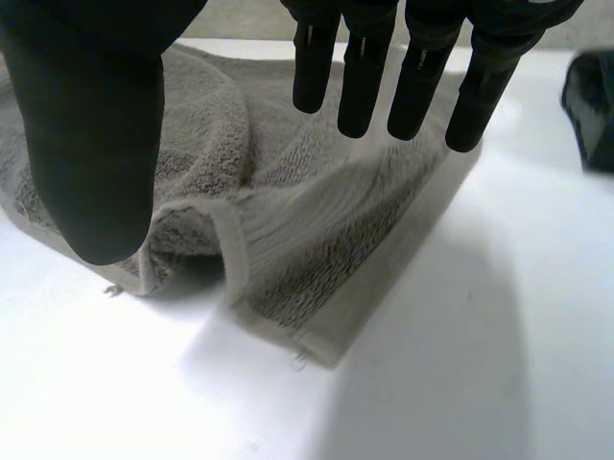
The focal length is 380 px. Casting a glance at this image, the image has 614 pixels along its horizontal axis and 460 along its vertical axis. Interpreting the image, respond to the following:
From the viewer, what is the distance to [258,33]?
70.4cm

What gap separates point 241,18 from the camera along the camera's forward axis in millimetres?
699
